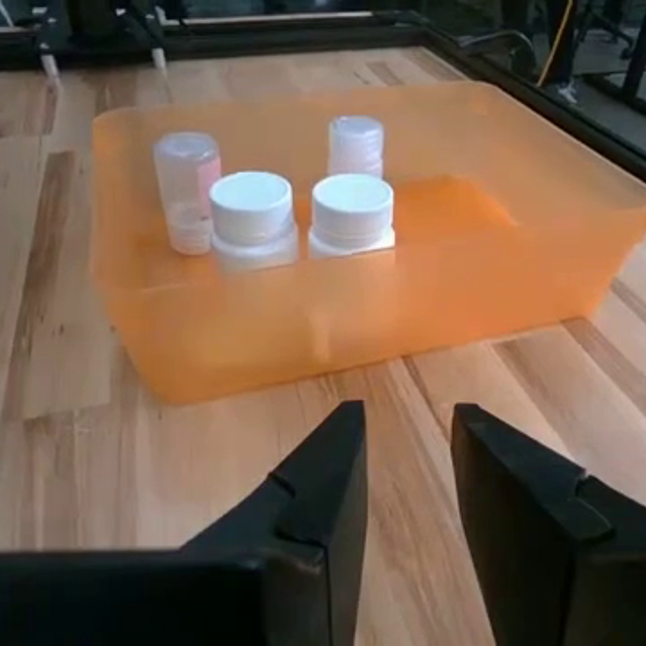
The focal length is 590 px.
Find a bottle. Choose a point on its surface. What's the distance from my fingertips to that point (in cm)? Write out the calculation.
Where the fingertips would meet: at (416, 426), depth ≈ 10.9 cm
Bottle: at (185, 153), depth ≈ 29.8 cm
Forward = object depth − fingertip depth = 29.8 − 10.9 = 18.9 cm
Right of the fingertips ≈ -10.0 cm
Down from the fingertips ≈ -10.7 cm
Total distance = √(forward² + right² + down²) = √(18.9² + (-10.0)² + (-10.7)²) = 23.9 cm
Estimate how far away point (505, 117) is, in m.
0.38
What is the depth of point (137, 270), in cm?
32.3
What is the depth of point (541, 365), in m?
0.28
